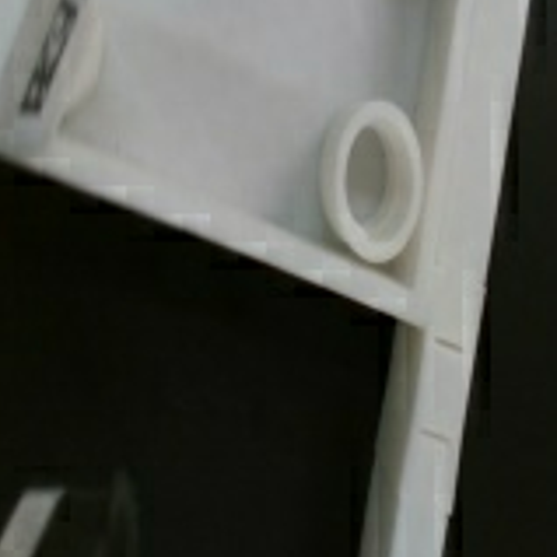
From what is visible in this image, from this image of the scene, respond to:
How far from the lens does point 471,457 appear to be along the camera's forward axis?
0.777 feet

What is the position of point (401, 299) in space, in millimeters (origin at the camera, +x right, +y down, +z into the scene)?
(45, 4, 198)

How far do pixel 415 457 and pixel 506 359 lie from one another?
2.40 inches

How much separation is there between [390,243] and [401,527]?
0.196 feet

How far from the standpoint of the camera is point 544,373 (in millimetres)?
238

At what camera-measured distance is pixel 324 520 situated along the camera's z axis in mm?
232

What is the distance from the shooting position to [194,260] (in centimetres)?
21.6

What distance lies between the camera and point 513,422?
0.238 meters

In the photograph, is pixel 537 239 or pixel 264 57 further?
pixel 537 239

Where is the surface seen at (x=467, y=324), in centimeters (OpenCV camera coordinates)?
(7.0, 1.0, 20.1)

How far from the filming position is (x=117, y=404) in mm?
218

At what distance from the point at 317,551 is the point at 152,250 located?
96mm

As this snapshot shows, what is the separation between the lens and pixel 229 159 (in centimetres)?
21.3

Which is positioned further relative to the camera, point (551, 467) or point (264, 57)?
point (551, 467)

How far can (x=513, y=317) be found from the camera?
9.20 inches

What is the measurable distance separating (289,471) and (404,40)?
109 millimetres

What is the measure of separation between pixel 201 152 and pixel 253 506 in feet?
0.271

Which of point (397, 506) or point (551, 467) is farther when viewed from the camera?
point (551, 467)

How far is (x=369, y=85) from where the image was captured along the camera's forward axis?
0.712 feet

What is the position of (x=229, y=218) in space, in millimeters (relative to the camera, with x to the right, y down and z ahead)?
(-17, -12, 191)

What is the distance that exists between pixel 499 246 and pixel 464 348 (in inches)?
1.76
